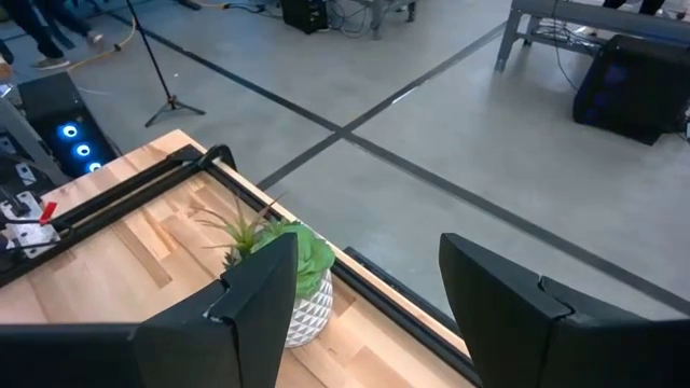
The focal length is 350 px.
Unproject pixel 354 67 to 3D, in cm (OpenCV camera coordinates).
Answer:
(9.4, -105.2, 294.9)

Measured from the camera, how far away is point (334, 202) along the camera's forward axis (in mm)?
1865

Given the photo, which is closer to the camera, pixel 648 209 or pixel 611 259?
pixel 611 259

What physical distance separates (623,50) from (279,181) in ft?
6.621

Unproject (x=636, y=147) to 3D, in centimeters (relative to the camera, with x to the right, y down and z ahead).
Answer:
(174.4, -27.2, 206.8)

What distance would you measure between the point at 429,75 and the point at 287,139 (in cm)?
129.9

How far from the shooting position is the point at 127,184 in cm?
71.9

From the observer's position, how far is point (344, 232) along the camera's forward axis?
1.717m

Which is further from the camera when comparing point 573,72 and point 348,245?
point 573,72

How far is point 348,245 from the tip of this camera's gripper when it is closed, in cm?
156.8

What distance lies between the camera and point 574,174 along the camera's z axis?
1945 millimetres

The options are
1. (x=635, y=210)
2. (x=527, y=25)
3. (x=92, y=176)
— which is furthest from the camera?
(x=527, y=25)

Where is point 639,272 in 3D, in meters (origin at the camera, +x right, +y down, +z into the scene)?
(1.288, 0.344, 1.511)

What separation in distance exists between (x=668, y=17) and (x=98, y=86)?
390.7 cm

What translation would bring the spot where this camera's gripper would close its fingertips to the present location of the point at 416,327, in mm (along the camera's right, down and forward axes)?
(94, 172, 390)

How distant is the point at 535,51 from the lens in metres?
2.969

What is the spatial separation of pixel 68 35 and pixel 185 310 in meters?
5.004

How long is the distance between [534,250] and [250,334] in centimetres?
179.0

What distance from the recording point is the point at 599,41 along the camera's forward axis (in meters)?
2.239

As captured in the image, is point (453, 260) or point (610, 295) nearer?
point (453, 260)

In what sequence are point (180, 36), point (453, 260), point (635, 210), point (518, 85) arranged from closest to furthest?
point (453, 260)
point (635, 210)
point (518, 85)
point (180, 36)

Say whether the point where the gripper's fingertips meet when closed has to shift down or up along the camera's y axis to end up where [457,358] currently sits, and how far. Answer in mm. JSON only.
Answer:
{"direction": "down", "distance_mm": 203}

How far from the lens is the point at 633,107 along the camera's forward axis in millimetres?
2002

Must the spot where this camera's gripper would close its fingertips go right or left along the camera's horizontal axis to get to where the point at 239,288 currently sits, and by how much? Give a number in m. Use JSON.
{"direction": "left", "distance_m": 0.031}

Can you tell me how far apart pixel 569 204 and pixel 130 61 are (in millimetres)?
3629

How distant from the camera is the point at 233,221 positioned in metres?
0.667

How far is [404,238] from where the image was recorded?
1677mm
